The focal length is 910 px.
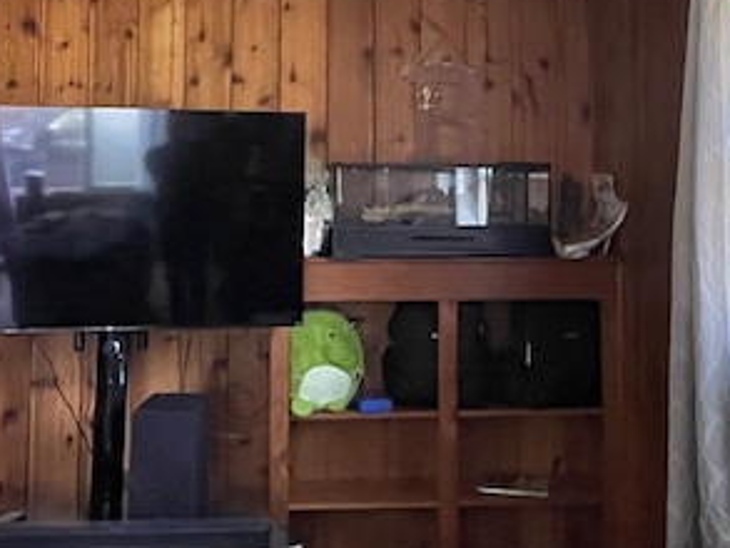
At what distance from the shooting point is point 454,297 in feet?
10.0

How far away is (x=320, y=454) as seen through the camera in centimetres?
337

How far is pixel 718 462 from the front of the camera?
2155 mm

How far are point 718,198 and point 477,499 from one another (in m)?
1.50

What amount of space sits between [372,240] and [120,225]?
0.82 m

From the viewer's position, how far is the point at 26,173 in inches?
106

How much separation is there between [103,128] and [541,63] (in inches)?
64.1

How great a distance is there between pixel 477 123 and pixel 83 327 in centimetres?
157

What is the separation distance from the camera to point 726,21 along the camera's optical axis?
206 centimetres

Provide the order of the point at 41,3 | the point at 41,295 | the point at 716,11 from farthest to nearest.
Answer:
the point at 41,3 > the point at 41,295 > the point at 716,11

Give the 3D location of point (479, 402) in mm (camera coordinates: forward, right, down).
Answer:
(3194, 397, 431)

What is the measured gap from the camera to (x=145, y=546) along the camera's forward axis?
249 centimetres

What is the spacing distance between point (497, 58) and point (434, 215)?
665 mm

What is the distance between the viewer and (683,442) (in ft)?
7.59

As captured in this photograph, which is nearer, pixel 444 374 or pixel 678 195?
pixel 678 195

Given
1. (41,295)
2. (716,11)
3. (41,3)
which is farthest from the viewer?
(41,3)

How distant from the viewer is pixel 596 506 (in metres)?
3.36

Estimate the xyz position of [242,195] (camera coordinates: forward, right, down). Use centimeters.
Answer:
(279, -37, -25)

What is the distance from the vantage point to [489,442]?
340 centimetres

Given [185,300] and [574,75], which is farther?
[574,75]

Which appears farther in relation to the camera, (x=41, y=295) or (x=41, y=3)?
(x=41, y=3)

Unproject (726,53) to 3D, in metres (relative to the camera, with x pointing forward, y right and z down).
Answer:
(2.06, 0.85, -0.52)

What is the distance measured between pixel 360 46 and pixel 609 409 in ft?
5.15
